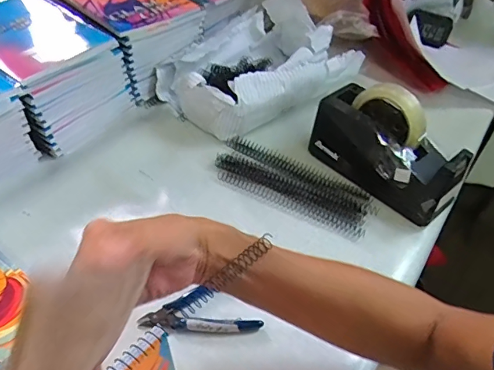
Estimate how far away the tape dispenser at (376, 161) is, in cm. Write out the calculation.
Edge pixels: (316, 112), (456, 196)
Physical span ≈ 21.1 cm
Apparent span = sqrt((456 - 316)^2 + (196 - 112)^2) = 163 px
Focal length ≈ 440 px
Depth = focal length * physical span / apparent span = 440 * 21.1 / 163 = 57.0 cm
